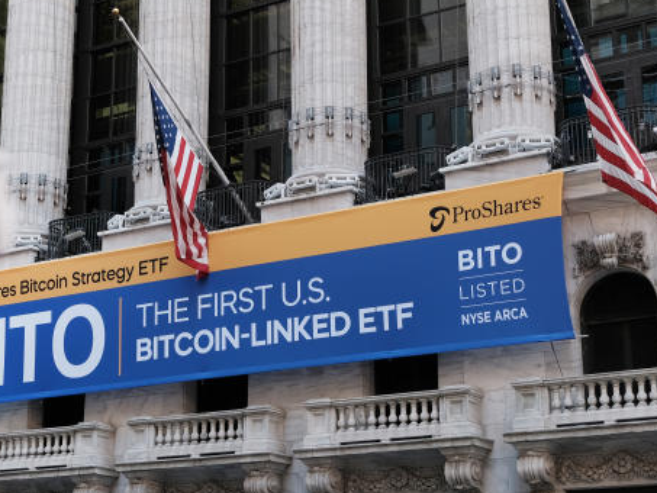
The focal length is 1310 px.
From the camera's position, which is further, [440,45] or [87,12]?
[87,12]

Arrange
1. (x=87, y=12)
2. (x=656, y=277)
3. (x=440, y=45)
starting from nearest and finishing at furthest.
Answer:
1. (x=656, y=277)
2. (x=440, y=45)
3. (x=87, y=12)

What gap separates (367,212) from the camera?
2577 centimetres

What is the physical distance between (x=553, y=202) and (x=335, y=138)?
6023mm

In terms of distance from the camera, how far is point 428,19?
29.8 m

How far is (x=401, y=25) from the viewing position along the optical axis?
3027 centimetres

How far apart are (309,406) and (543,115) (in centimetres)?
747

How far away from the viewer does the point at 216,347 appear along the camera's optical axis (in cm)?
2668

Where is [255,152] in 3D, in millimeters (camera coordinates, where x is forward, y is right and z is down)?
(30780, -1709, -2204)

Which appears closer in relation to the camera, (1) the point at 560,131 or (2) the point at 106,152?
(1) the point at 560,131

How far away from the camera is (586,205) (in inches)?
974

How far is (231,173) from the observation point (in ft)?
102

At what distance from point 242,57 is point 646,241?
12343 millimetres

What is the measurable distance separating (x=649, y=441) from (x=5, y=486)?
1416cm

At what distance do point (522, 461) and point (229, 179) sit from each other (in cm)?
1104

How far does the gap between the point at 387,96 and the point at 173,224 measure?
6.91m

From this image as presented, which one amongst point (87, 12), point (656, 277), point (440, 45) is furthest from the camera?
point (87, 12)

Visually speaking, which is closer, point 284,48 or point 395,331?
point 395,331

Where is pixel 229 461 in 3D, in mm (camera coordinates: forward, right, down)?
(25683, -1934, 4223)

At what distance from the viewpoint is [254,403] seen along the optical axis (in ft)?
89.0

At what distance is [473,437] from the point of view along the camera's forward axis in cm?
2352

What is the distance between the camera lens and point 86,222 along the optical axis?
31819mm

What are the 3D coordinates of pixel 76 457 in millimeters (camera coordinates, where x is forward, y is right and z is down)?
(27623, -5317, 4446)
